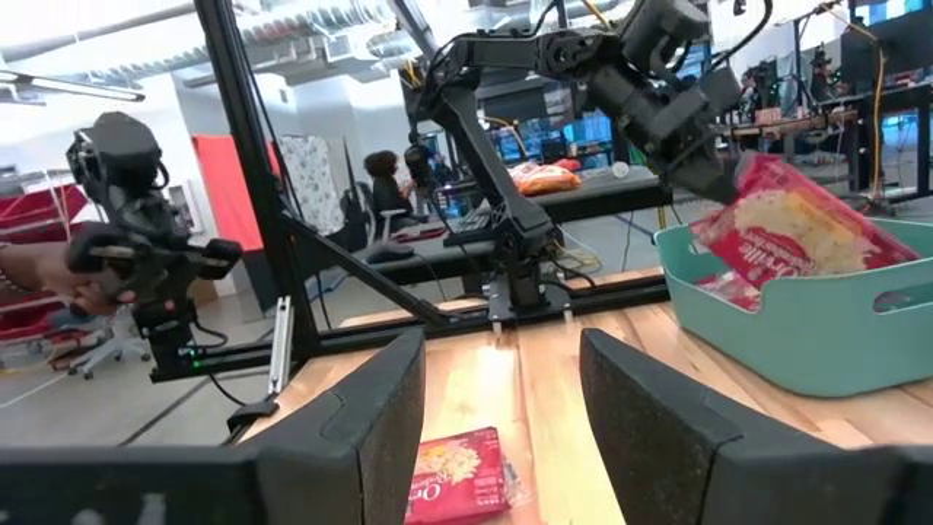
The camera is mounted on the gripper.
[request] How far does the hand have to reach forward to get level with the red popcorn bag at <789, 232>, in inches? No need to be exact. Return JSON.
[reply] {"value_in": 13}
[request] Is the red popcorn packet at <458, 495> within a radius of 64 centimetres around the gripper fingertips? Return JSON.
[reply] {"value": true}
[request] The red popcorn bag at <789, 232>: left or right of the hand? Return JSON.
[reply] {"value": "right"}
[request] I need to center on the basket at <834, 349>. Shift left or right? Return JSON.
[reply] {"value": "right"}
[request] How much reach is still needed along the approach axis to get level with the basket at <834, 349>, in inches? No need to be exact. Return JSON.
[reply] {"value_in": 9}
